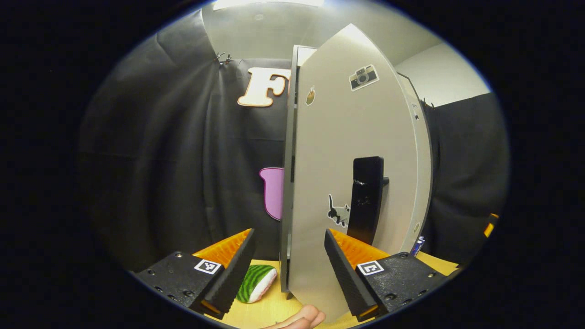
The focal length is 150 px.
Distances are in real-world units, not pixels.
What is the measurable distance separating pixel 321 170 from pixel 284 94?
596 millimetres

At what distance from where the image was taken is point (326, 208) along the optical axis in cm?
21.8

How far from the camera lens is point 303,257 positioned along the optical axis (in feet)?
0.826

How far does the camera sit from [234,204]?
64.3 centimetres

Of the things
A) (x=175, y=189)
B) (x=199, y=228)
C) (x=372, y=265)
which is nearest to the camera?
(x=372, y=265)

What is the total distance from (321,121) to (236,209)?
607mm

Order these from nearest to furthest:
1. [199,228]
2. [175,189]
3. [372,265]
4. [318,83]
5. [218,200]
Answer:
1. [372,265]
2. [318,83]
3. [175,189]
4. [199,228]
5. [218,200]

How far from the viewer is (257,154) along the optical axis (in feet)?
2.152

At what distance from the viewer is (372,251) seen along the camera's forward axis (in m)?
0.084

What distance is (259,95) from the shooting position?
2.095 feet

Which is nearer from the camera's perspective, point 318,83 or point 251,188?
point 318,83

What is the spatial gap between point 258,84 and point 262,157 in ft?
1.446

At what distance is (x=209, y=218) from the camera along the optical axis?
549mm

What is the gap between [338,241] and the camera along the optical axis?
0.361ft

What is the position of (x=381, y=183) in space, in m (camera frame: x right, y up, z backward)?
(0.074, -0.016, -0.105)

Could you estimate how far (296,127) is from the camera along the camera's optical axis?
0.315 meters

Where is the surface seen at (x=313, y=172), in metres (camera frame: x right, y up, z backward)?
(0.037, -0.011, -0.256)

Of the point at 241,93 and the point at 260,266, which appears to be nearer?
the point at 260,266

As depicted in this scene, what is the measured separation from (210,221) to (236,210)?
0.491 feet

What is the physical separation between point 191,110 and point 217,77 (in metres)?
0.350

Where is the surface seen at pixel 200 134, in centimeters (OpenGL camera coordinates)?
(-40.8, 16.7, -54.3)

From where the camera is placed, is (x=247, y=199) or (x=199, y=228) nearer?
(x=199, y=228)

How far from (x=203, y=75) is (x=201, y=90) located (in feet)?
0.336
